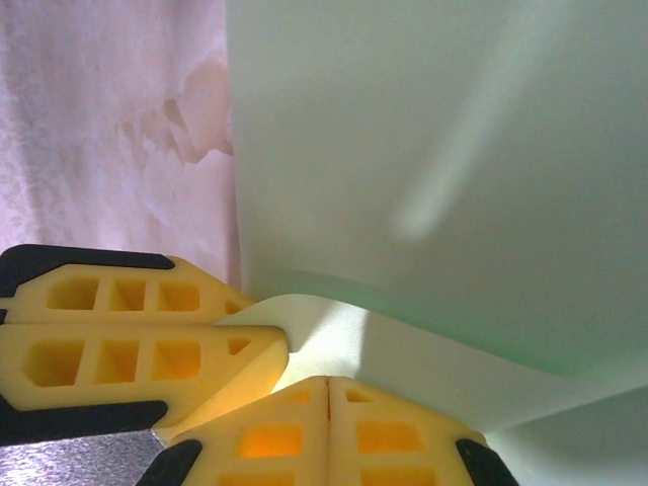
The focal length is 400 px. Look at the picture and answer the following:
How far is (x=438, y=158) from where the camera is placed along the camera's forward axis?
7.0cm

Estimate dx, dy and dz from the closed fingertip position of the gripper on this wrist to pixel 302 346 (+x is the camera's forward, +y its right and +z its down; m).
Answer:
(0.009, -0.006, -0.010)

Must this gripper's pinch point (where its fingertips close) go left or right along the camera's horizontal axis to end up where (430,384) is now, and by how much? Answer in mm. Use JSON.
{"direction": "right", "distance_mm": 20}

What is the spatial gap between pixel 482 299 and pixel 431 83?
0.128 feet

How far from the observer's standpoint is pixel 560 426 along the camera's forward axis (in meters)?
0.07

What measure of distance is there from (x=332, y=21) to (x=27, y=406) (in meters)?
0.09

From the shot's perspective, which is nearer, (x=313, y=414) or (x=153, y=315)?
(x=313, y=414)

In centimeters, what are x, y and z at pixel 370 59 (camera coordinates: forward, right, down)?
(7.5, 0.9, -3.6)

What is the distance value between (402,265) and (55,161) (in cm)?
23.5

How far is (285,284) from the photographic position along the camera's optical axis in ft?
0.35

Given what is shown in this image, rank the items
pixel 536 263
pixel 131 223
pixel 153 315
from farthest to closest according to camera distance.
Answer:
pixel 131 223 → pixel 153 315 → pixel 536 263

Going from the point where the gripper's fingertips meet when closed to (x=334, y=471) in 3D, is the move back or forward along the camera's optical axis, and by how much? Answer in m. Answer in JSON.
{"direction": "back", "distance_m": 0.037}

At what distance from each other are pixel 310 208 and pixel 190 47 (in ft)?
0.20

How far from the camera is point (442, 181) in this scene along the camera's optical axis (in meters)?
0.07

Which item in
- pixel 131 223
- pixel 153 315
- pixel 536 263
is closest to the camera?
pixel 536 263

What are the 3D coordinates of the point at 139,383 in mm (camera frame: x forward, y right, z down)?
(82, -38, 28)

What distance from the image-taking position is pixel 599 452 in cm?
6.3

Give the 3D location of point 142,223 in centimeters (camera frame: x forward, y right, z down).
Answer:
(16.5, -7.6, -1.0)

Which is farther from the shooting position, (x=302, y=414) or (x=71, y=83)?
(x=71, y=83)

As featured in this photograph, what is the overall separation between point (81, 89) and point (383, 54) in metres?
0.16

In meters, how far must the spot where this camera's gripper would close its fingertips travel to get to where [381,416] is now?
0.02

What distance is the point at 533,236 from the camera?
0.206ft

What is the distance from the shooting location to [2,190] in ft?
1.22

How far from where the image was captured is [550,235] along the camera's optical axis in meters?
0.06

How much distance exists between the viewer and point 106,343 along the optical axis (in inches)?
3.41
